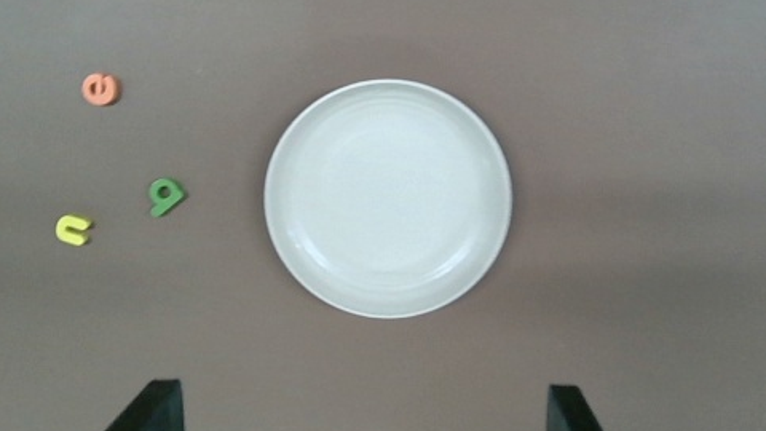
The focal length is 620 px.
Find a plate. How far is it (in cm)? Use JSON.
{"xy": [391, 195], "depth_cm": 52.0}
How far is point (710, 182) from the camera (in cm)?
52.5
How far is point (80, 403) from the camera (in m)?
0.554
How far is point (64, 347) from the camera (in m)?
0.544
